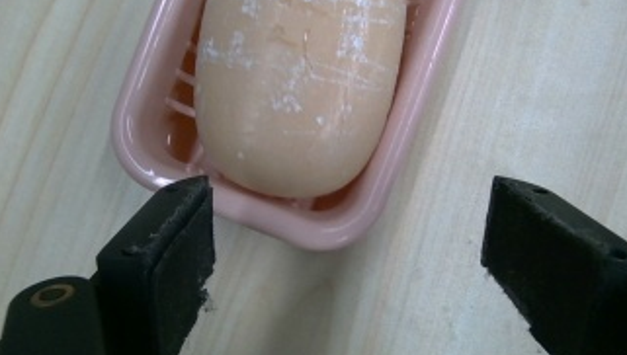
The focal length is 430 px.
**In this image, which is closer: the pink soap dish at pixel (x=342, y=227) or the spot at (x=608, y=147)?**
The pink soap dish at pixel (x=342, y=227)

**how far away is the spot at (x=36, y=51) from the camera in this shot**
Approximately 15.7cm

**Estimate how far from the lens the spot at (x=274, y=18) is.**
Approximately 11.1cm

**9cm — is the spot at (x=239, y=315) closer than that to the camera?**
No

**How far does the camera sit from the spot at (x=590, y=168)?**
Approximately 15.2cm

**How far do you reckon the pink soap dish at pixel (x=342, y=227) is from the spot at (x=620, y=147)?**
Approximately 11.1cm

